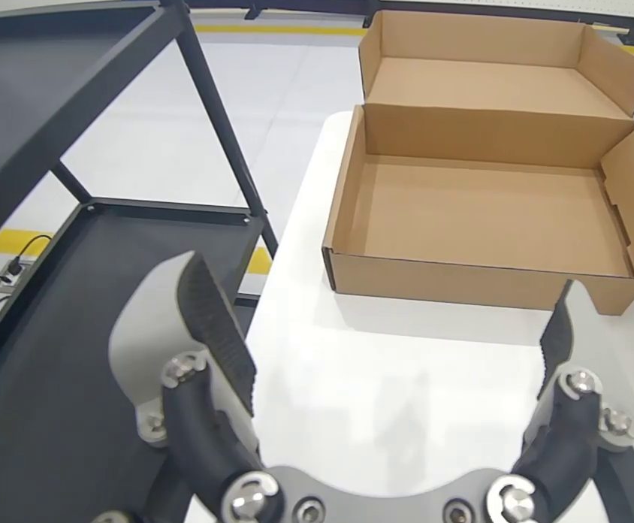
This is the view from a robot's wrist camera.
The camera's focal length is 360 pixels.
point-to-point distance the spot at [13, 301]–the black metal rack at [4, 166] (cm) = 47
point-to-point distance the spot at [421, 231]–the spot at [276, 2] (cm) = 203
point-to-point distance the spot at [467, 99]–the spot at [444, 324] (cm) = 29
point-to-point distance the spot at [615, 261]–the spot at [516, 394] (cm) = 19
